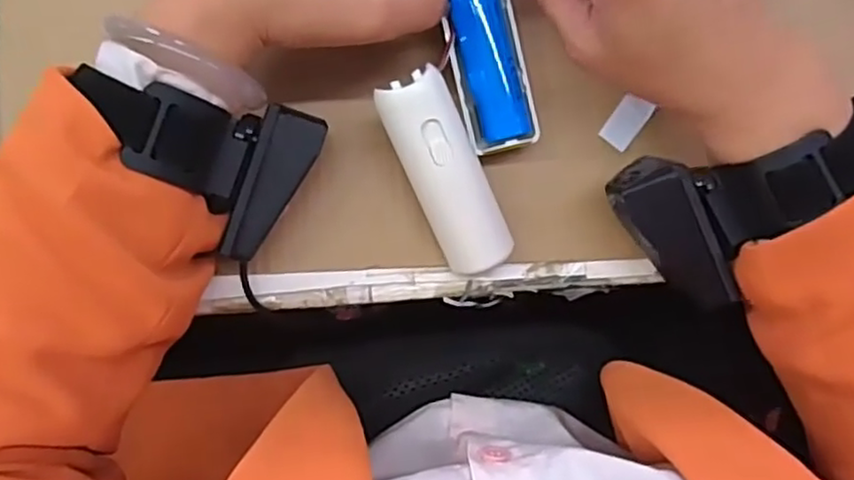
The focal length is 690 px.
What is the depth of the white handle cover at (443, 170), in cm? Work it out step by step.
Endpoints: (400, 80), (488, 273)
Physical span: about 9.5 cm
Span in pixels = sqrt((488 - 400)^2 + (273 - 80)^2) = 212 px
Depth = focal length * physical span / span in pixels = 690 * 9.5 / 212 = 30.9 cm
